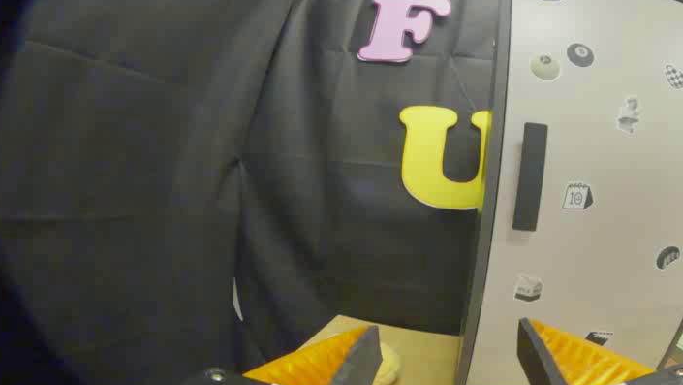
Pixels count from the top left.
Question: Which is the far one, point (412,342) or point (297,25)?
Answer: Point (297,25)

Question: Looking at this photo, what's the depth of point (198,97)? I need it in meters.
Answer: 0.939 m

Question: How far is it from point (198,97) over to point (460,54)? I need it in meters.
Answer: 0.889 m

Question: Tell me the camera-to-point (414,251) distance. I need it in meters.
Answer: 0.890 m

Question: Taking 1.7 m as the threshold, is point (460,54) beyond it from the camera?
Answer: Nope

